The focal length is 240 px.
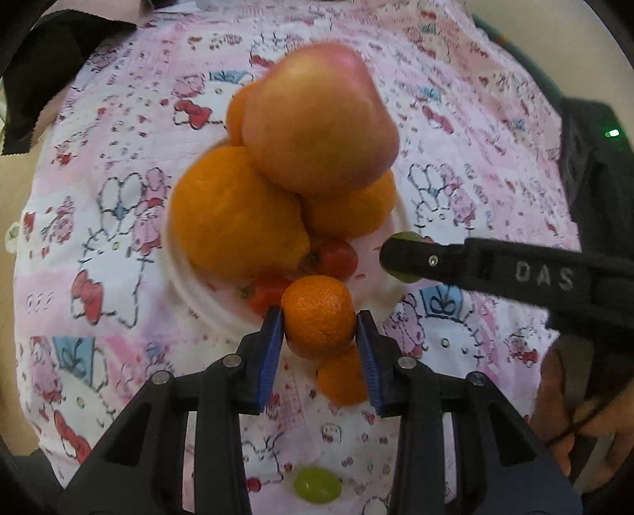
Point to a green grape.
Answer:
(316, 484)

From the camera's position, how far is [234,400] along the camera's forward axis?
0.062m

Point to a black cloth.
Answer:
[44, 71]

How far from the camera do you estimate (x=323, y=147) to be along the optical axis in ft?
0.287

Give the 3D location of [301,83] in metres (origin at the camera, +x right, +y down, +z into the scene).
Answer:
(-0.006, -0.064, 0.075)

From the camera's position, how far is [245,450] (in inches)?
4.94

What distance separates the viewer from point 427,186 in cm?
25.9

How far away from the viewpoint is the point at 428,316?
0.667ft

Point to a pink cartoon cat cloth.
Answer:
(99,238)

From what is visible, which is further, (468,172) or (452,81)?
(452,81)

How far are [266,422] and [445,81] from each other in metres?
0.640

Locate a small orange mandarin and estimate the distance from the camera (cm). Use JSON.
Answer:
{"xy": [318, 317], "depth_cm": 10.6}

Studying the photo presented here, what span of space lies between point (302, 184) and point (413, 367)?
89 millimetres

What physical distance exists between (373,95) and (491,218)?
0.270m

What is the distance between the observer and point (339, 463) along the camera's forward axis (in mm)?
137

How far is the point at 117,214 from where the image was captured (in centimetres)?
15.6

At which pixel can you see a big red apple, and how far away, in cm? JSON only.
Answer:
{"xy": [317, 119], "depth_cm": 8.0}

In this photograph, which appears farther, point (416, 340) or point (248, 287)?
point (416, 340)

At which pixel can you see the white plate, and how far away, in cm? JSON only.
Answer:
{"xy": [186, 277], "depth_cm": 14.4}

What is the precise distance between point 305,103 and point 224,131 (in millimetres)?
173

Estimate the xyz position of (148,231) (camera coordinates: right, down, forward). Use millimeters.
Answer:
(-134, -18, 159)

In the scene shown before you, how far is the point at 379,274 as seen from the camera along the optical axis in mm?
195

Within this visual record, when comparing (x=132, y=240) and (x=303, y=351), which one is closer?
(x=303, y=351)
